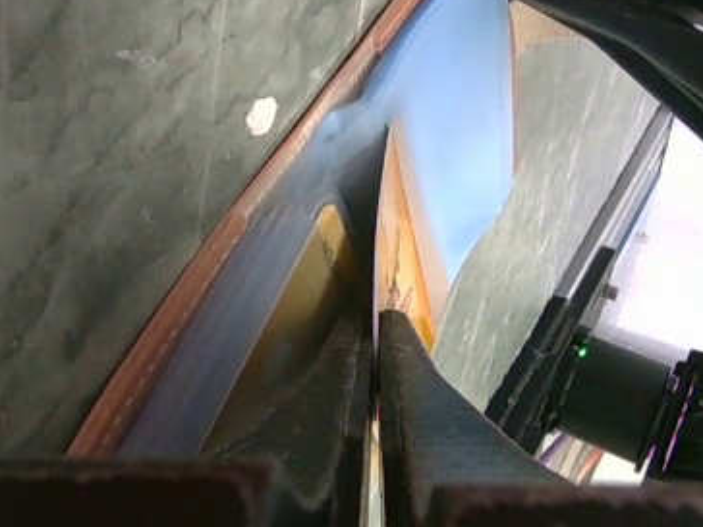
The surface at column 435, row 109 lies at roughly 171 mm from the camera.
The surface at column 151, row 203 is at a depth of 106 mm.
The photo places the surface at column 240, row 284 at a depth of 124 mm.
